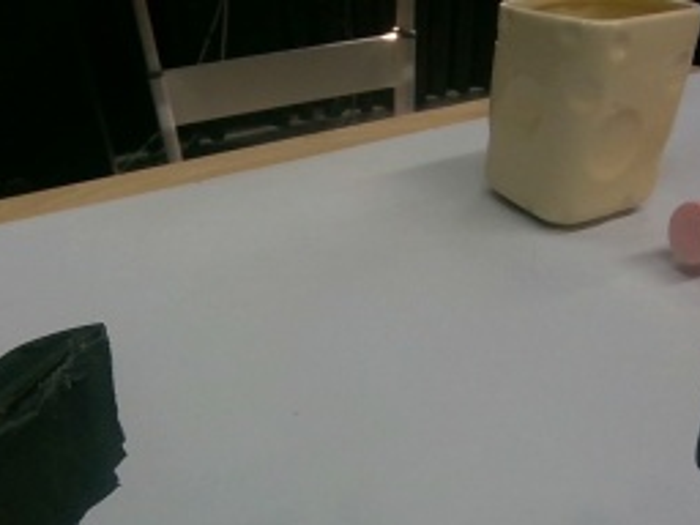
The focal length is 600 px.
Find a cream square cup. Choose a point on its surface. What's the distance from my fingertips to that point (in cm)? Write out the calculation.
Where the fingertips would meet: pixel (403, 368), depth ≈ 11.4 cm
Cream square cup: pixel (591, 56), depth ≈ 28.4 cm
Forward = object depth - fingertip depth = 28.4 - 11.4 = 17.0 cm
Right of the fingertips ≈ 10.5 cm
Down from the fingertips ≈ -13.9 cm
Distance = √(forward² + right² + down²) = √(17.0² + 10.5² + (-13.9)²) = 24.3 cm
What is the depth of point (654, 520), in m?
0.192
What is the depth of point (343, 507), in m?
0.201
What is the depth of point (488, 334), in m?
0.271
